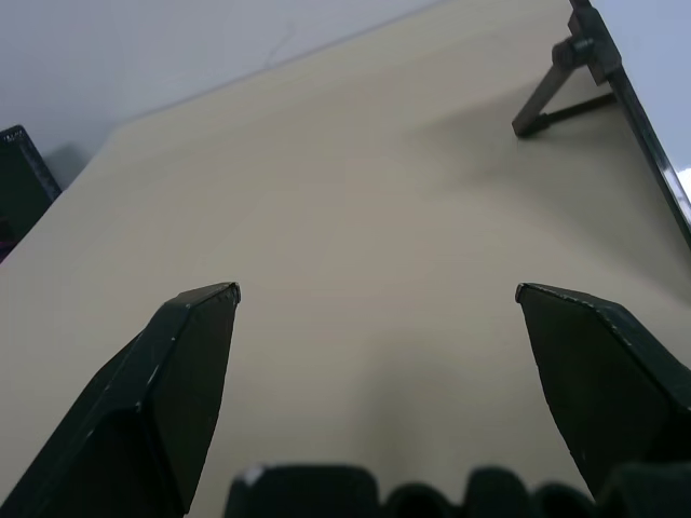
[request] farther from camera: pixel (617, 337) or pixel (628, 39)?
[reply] pixel (628, 39)
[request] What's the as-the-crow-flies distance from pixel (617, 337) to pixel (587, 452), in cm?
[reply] ~2cm
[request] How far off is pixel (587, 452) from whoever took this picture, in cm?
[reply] ~8cm
